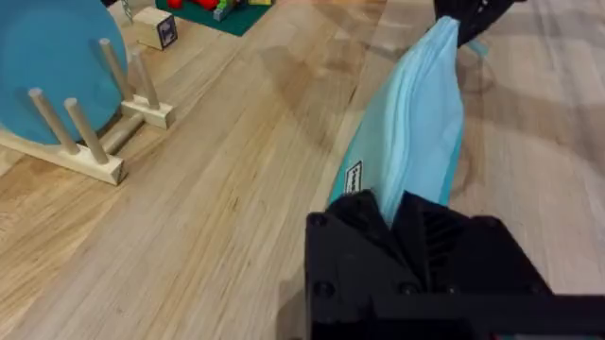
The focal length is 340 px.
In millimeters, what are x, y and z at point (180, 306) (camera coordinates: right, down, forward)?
(-75, 83, 215)

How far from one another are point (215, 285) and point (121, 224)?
0.083 m

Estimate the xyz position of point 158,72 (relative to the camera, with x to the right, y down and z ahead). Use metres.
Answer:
(-0.144, -0.103, 0.350)

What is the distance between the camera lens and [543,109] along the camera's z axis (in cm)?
37.5

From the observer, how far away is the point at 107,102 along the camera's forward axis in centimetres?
28.5

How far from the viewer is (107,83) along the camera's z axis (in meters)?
0.281

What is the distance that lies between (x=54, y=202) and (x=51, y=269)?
5.4 cm

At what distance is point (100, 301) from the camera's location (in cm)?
21.2

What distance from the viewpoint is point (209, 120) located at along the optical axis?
1.035ft

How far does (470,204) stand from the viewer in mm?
285

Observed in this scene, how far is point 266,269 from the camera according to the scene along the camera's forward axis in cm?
23.5

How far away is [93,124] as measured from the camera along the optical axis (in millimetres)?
277

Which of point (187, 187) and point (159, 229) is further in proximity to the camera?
point (187, 187)

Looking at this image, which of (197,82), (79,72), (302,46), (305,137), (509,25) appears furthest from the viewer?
(509,25)

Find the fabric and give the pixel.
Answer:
(416, 124)

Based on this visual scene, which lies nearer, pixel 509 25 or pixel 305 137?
pixel 305 137

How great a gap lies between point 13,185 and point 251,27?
0.954ft

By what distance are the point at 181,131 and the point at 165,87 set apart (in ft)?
0.211
